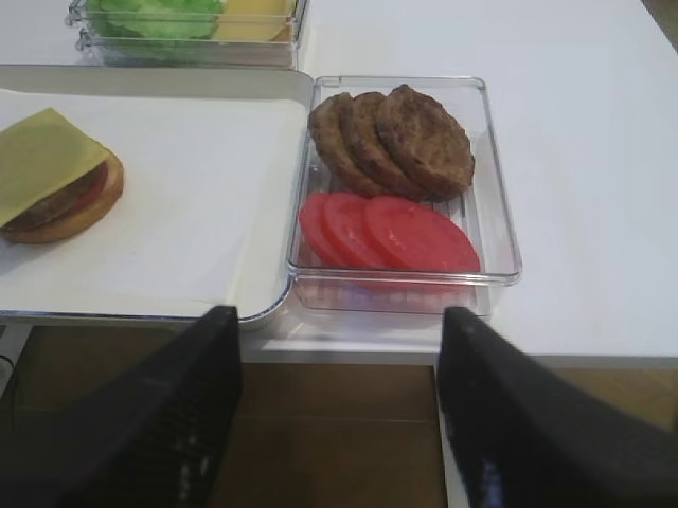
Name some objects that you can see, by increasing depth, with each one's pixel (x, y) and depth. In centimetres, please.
- red tomato slice: [343, 221], 31.8 cm
- red tomato slice: [310, 214], 32.0 cm
- red tomato slice: [409, 235], 33.1 cm
- brown burger patty: [56, 204], 34.6 cm
- brown burger patty: [362, 142], 35.0 cm
- brown burger patty: [324, 120], 35.9 cm
- yellow cheese slice: [41, 153], 36.3 cm
- white cutting board: [176, 241], 36.6 cm
- red tomato slice: [99, 185], 36.9 cm
- brown burger patty: [417, 132], 37.4 cm
- clear plastic tray: [483, 213], 38.0 cm
- clear plastic tray: [234, 40], 45.4 cm
- yellow cheese slice: [242, 20], 48.0 cm

